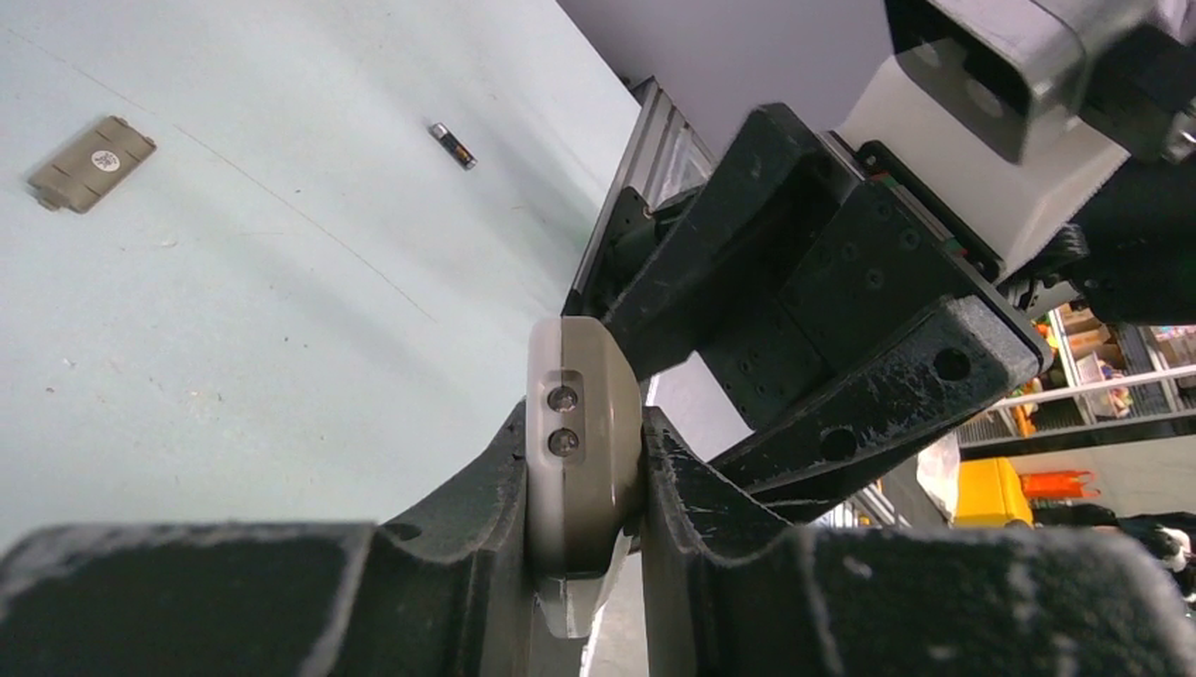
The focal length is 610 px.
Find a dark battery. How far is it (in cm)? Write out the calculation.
Position in the image: (453, 145)
Opposite edges: (433, 125), (474, 166)
Span in pixels = sqrt((474 - 433)^2 + (166 - 125)^2) = 58 px
Real span ≈ 4.3 cm
Distance = focal length * real span / span in pixels = 610 * 4.3 / 58 = 45.2 cm
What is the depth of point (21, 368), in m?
0.263
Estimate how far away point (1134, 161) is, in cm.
16.9
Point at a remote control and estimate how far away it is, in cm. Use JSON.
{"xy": [581, 423], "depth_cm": 10.4}
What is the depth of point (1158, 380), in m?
3.216
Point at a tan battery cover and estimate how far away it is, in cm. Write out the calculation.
Position in the image: (90, 164)
Opposite edges: (45, 205), (134, 129)
Span in pixels = sqrt((134 - 45)^2 + (205 - 129)^2) = 117 px
Real span ≈ 6.0 cm
Distance = focal length * real span / span in pixels = 610 * 6.0 / 117 = 31.3 cm
